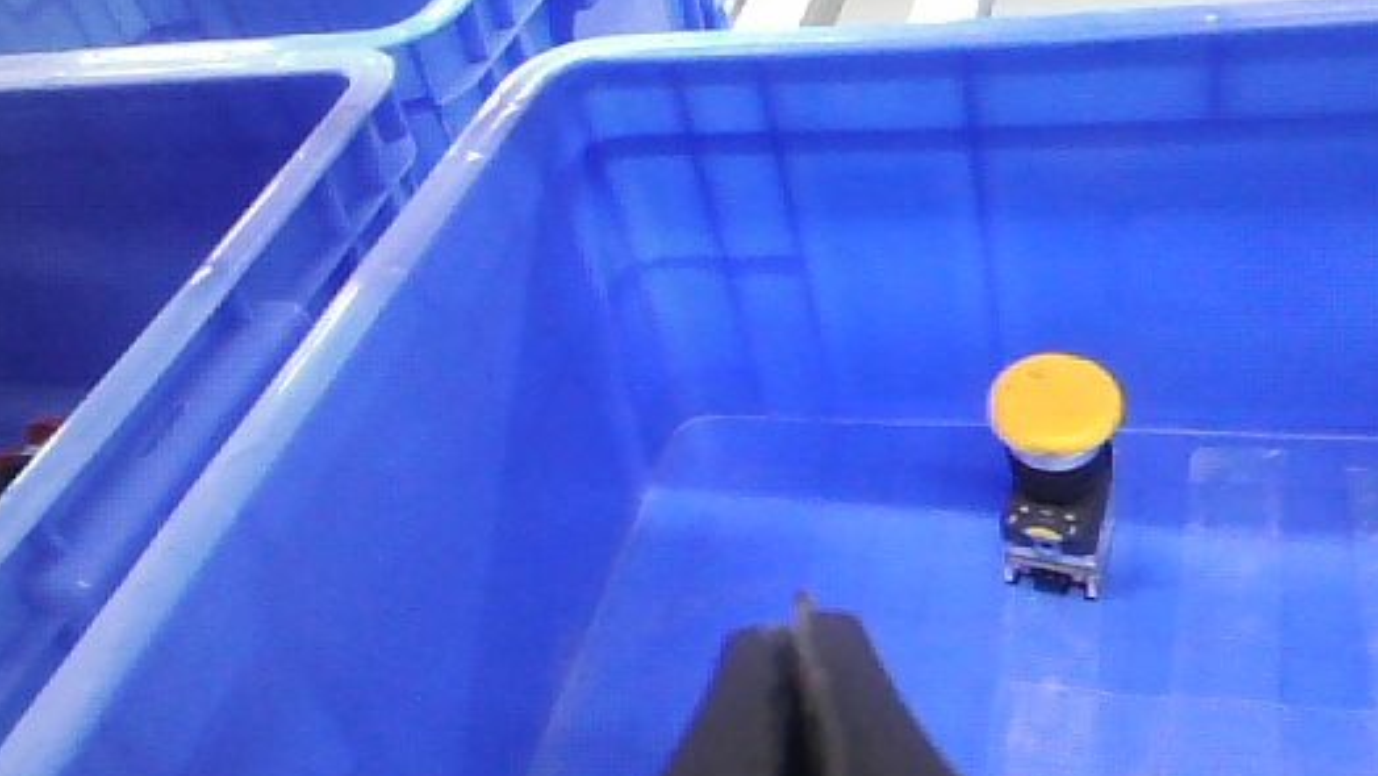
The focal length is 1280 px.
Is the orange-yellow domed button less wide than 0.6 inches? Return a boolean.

false

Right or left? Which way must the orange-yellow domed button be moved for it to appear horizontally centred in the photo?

left

